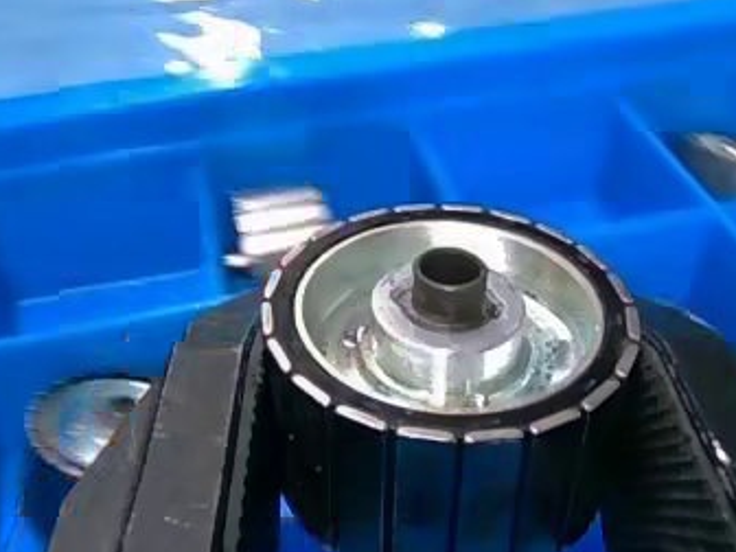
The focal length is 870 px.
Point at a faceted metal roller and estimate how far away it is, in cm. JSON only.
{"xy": [454, 347], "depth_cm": 7.8}
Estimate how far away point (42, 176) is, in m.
0.185
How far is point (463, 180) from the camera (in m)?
0.210
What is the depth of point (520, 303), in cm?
8.4
